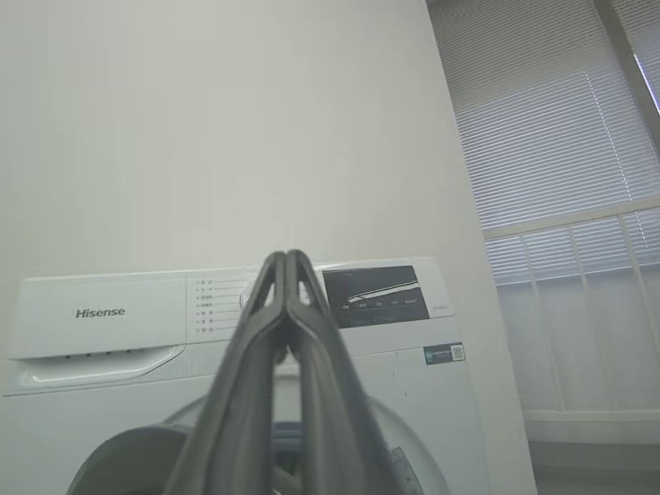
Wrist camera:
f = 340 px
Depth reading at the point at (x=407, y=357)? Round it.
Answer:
0.5 metres
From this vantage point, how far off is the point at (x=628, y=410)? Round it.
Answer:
1.6 metres
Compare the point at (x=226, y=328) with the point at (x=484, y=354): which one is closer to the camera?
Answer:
the point at (x=226, y=328)
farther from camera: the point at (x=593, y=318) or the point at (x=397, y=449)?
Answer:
the point at (x=593, y=318)
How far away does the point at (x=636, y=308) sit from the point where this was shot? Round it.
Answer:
1.6 metres
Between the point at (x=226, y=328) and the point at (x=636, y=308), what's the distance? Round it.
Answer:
1.9 metres
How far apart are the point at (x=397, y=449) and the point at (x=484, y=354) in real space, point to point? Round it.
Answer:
0.9 metres
